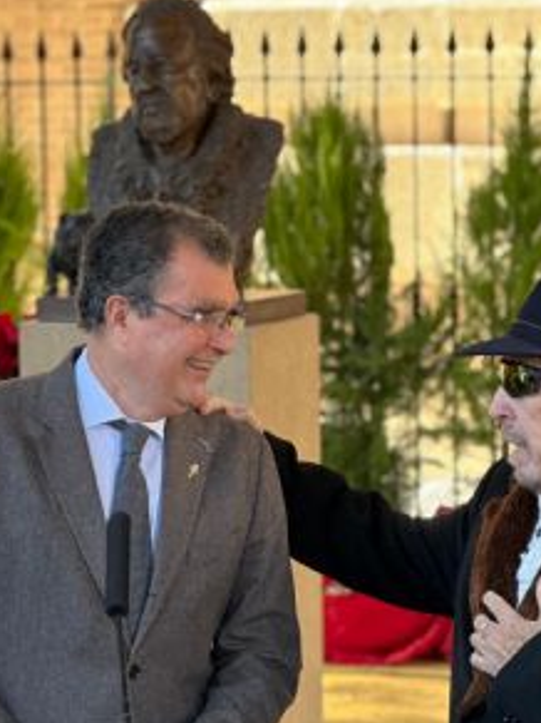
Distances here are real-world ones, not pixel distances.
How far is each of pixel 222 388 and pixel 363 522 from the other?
2009 millimetres

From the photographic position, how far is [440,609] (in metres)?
4.24

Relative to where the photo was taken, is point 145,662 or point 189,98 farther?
point 189,98

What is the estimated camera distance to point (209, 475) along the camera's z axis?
404 centimetres

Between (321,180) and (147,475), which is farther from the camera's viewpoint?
(321,180)

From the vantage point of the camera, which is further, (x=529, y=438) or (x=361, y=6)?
(x=361, y=6)

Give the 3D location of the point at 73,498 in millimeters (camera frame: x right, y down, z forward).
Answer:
(-267, 185, 3907)

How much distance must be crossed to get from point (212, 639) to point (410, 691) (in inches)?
227

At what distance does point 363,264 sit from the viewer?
10.8 meters

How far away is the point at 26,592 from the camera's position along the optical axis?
3885 mm

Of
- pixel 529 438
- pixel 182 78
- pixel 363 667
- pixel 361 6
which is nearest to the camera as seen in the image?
pixel 529 438

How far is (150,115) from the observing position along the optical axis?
21.3 feet

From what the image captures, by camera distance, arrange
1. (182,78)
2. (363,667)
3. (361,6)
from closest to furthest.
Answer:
(182,78) → (363,667) → (361,6)

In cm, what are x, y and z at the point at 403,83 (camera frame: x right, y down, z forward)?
(67, -141, 1463)

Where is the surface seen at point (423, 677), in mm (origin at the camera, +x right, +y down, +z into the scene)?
(529, 1092, 9944)

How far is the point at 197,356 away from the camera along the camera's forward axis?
3.88 m

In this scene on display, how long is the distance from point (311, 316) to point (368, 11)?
26.6 feet

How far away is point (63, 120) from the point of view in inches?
687

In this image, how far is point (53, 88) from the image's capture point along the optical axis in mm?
17776

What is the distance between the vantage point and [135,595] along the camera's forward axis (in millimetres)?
3941

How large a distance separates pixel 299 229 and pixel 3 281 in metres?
1.22

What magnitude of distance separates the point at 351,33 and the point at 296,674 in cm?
1071

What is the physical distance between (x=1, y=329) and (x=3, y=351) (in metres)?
0.06
